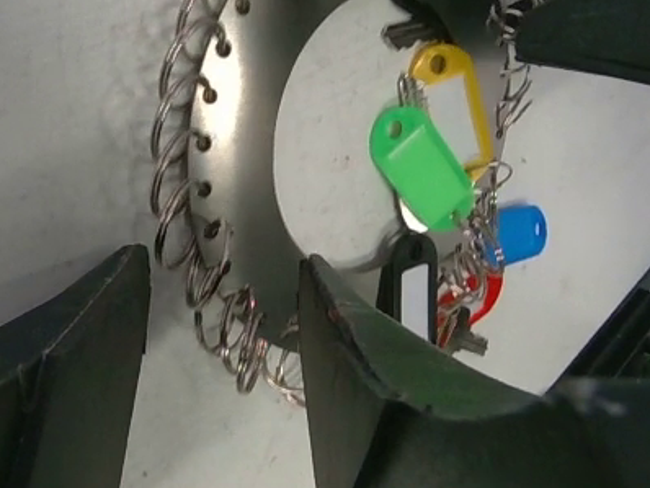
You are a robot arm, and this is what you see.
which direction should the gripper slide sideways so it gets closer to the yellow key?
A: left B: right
B

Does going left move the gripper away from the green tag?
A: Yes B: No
A

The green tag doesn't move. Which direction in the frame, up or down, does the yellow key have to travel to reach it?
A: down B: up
A

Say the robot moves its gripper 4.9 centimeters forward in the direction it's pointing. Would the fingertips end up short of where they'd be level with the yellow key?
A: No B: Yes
B

